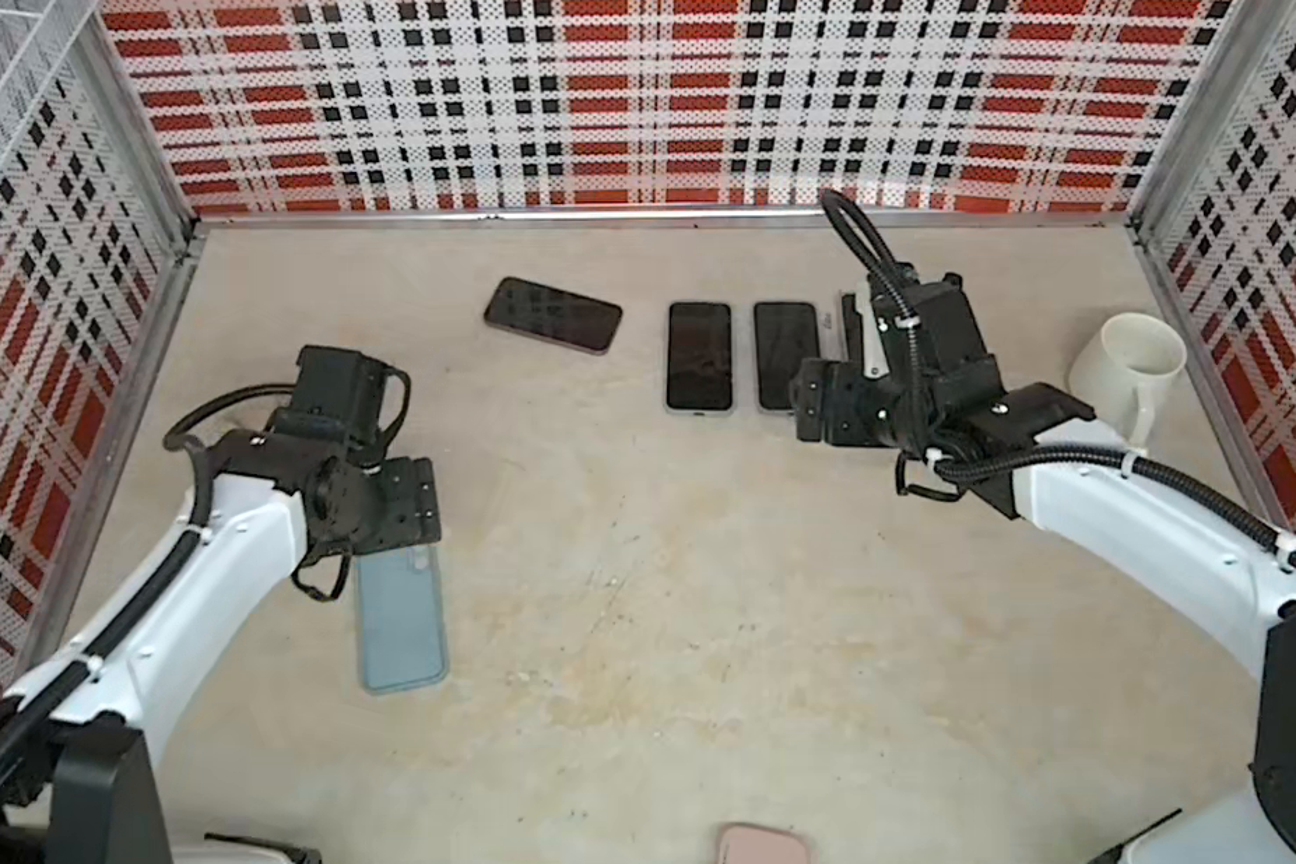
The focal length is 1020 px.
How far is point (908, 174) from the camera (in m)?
1.257
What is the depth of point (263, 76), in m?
1.119
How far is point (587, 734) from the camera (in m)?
0.858
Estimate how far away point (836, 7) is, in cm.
107.3
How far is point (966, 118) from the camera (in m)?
1.192
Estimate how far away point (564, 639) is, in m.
0.911
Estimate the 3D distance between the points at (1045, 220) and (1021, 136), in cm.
12.6
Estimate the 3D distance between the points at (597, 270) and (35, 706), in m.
0.806
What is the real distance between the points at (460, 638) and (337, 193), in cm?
60.0
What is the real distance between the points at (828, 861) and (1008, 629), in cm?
26.5
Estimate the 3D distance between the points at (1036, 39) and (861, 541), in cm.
56.9
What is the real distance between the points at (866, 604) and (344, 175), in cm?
77.1
